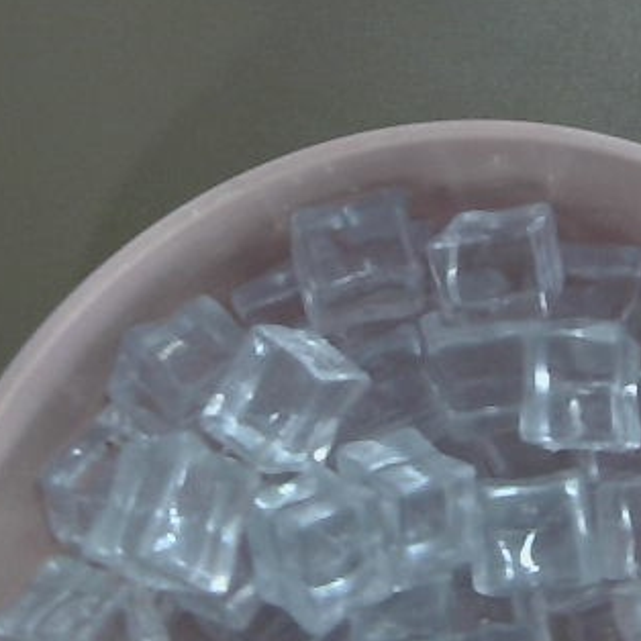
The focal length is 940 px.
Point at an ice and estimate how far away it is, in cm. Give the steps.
Location: (284, 390)
Opposite edges: (247, 461), (321, 337)
Apparent size = sqrt((321 - 247)**2 + (461 - 337)**2) = 144 px
Physical size ~ 2.9 cm
Depth = focal length * physical size / apparent size = 940 * 2.9 / 144 = 18.9 cm
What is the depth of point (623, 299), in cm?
20.6
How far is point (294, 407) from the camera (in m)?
0.190
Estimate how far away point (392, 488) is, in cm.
18.6
